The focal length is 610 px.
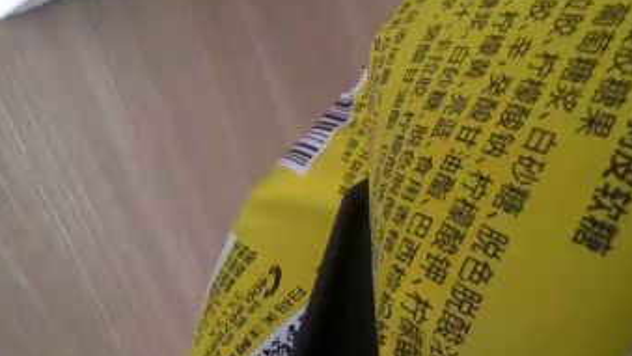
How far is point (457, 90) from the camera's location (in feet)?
0.263

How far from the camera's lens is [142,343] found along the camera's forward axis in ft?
1.372

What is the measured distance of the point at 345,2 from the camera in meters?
0.550

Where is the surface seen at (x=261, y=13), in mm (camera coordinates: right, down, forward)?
(-40, -127, 492)

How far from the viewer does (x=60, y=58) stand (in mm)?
392

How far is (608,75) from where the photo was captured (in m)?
0.062

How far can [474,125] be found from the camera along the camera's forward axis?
0.074 meters

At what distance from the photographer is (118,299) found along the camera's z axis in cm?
40.8

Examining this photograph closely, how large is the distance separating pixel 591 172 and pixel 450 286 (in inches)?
0.79

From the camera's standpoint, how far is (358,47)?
56.0 cm

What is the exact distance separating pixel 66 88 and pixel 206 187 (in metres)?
0.114

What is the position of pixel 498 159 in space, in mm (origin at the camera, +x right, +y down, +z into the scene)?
(21, -2, 69)

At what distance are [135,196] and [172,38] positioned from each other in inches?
4.48

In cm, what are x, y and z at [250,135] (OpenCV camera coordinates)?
(-4.9, -3.2, 48.1)

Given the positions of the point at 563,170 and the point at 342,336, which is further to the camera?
the point at 342,336

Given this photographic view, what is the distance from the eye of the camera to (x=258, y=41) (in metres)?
0.489

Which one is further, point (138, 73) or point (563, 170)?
point (138, 73)

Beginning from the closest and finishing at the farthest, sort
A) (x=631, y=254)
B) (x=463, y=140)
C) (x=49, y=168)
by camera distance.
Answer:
(x=631, y=254)
(x=463, y=140)
(x=49, y=168)

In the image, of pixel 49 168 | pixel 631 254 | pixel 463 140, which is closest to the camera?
pixel 631 254

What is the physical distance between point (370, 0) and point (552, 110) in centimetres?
52.8

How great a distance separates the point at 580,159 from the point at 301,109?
1.507 feet

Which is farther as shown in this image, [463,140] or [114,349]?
[114,349]

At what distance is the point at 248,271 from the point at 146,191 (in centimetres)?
30.5
